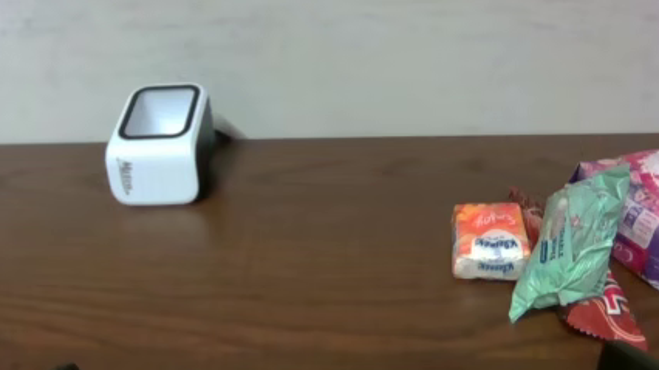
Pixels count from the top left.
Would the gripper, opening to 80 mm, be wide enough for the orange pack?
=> yes
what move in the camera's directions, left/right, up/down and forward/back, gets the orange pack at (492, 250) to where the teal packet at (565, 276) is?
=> 29 mm right, 13 mm down, 52 mm back
